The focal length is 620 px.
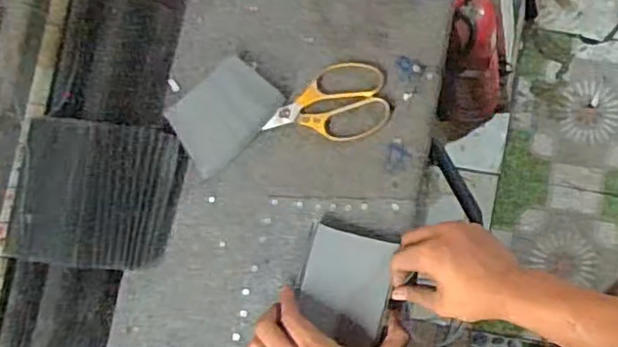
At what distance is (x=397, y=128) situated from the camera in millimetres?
691

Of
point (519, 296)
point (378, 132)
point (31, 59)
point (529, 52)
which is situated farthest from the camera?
point (529, 52)

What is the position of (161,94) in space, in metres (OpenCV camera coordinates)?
(-0.150, -0.083, 0.772)

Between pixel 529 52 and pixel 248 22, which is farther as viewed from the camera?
pixel 529 52

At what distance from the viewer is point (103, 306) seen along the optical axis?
752mm

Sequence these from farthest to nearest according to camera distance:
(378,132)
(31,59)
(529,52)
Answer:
(529,52) > (31,59) > (378,132)

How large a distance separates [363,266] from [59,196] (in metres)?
0.33

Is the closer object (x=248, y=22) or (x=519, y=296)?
(x=519, y=296)

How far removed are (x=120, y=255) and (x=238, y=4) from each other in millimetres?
304

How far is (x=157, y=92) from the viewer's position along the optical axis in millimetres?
772

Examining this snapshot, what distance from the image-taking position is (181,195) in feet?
2.45

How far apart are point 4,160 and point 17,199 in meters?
0.04

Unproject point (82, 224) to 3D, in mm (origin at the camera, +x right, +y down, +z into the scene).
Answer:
(-229, 59, 755)

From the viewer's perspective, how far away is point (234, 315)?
0.70 m

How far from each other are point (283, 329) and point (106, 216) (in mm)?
246

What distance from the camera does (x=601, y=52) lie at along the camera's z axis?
1.48 metres

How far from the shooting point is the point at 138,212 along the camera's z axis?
0.76 meters

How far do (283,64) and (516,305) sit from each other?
0.38m

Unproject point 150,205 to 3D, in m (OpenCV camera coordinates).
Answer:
(-0.161, 0.039, 0.751)

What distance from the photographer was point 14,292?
0.76 metres

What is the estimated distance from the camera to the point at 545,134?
4.842ft

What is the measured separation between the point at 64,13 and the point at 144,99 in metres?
0.12
